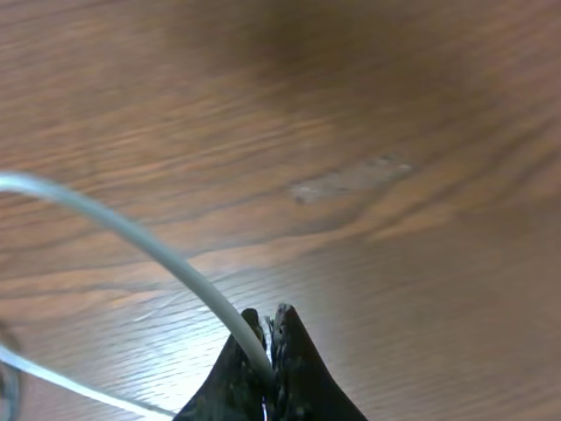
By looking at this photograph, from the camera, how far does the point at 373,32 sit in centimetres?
25.8

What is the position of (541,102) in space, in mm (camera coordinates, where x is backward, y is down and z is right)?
(-271, -75, 181)

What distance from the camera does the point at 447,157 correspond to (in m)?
0.27

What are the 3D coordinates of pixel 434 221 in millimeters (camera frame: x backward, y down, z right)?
(-270, 8, 107)

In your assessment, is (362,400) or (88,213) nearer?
(88,213)

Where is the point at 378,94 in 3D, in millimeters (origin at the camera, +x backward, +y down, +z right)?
(-261, -79, 66)

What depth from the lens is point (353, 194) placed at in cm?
26.4

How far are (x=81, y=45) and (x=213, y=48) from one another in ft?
0.29

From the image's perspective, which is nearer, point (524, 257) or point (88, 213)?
point (88, 213)

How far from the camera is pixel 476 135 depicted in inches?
10.56

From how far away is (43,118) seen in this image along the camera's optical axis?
243mm

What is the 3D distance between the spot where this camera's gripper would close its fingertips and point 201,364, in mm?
190

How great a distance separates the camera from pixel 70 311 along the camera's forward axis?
252mm

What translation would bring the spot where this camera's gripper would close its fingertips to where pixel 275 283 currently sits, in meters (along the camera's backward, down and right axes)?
(-0.168, 0.016, 0.002)

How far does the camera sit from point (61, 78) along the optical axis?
242mm

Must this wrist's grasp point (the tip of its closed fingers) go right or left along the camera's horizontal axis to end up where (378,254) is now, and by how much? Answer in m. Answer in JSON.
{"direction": "right", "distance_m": 0.073}

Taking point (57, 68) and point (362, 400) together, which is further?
point (362, 400)

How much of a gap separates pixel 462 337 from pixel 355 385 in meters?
0.08

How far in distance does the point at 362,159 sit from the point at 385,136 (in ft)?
0.07

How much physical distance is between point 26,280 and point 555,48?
0.40 m

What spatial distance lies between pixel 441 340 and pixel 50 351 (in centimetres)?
27.4

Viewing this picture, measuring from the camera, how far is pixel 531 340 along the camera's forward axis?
281 mm

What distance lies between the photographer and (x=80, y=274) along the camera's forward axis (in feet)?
0.82

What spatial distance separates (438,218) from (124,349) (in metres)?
0.24

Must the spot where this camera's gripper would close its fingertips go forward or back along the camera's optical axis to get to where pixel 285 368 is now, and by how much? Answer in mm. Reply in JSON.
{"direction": "back", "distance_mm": 30}
